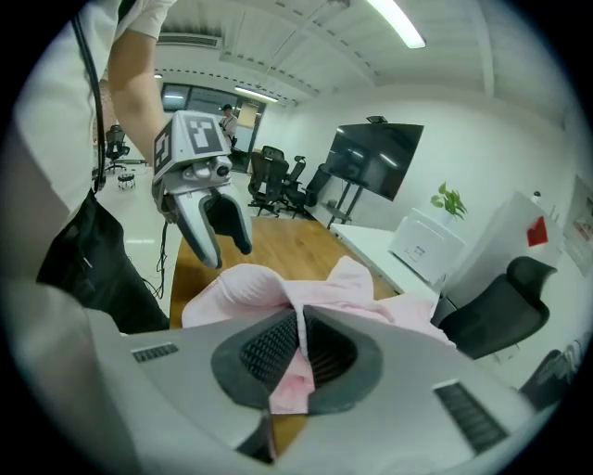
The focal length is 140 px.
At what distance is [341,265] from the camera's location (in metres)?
0.438

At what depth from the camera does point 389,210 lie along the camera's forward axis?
1.511m

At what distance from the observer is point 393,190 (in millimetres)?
1024

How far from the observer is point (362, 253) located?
22.65 inches

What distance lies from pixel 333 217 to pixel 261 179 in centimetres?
116.4

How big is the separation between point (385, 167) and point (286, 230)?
3.810 feet

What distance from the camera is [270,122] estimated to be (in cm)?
366.1

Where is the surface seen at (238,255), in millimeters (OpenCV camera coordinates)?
(-163, 54, 370)

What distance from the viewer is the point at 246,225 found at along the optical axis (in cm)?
22.1

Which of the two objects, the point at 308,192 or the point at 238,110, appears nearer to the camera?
the point at 308,192

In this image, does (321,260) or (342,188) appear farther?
(342,188)

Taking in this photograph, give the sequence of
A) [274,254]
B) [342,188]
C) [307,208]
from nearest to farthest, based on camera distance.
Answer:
[274,254] → [342,188] → [307,208]

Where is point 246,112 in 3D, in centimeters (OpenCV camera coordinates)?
(-154.5, -380.4, 332.5)

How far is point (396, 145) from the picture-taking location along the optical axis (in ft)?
3.139

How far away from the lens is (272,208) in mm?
2529

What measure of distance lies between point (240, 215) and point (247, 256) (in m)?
0.192

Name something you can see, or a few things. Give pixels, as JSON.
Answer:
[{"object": "pink garment", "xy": [250, 288]}]

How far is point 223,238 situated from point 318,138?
3.191 m
